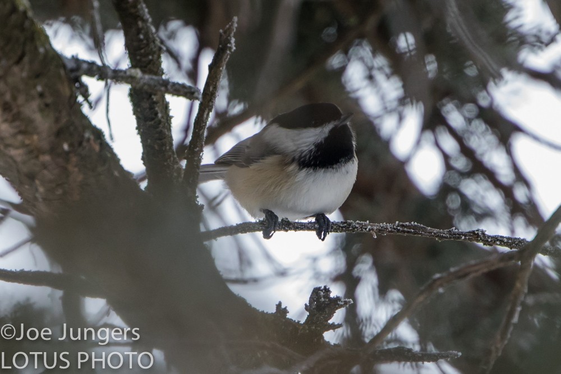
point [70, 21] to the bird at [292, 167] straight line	150 millimeters
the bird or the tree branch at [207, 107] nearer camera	the tree branch
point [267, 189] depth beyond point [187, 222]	90 millimeters
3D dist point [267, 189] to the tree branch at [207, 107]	107 millimeters
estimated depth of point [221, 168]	490 millimeters
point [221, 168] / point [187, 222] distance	140 millimeters
